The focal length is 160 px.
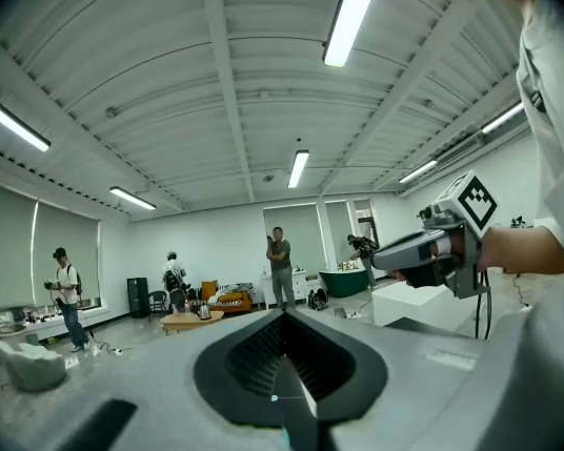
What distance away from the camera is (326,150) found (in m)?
2.738

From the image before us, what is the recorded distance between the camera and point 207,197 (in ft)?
12.449

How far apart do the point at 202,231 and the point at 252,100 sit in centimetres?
343.8

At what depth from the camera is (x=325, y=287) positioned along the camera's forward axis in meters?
3.722

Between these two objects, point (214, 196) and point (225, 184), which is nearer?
point (225, 184)

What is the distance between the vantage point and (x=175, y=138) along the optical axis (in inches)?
69.85

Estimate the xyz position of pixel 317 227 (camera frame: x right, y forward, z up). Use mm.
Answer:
(1006, 4464, -56)

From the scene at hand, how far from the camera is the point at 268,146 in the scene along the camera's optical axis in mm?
2421

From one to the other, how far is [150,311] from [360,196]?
701.2 centimetres

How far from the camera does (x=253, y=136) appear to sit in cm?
212.7

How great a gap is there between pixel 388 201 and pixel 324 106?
4.303 meters

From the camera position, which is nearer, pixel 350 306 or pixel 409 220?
pixel 350 306

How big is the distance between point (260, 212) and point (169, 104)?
324.6 centimetres

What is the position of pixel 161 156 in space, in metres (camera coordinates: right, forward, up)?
(-1.846, 1.999, 1.097)

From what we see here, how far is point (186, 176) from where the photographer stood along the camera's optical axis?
2689mm

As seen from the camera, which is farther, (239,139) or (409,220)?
(409,220)

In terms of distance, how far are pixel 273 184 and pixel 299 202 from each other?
1.070m

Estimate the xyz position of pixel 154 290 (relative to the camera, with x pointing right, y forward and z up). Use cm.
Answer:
(-349.0, 340.7, -174.8)

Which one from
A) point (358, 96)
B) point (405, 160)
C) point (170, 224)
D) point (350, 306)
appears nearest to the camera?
point (358, 96)

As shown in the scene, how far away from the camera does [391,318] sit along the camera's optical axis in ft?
4.522

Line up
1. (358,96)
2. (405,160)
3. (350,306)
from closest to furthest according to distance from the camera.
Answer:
(358,96) < (350,306) < (405,160)

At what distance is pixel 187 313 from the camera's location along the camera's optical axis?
6.825ft

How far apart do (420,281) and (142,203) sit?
3.792 metres
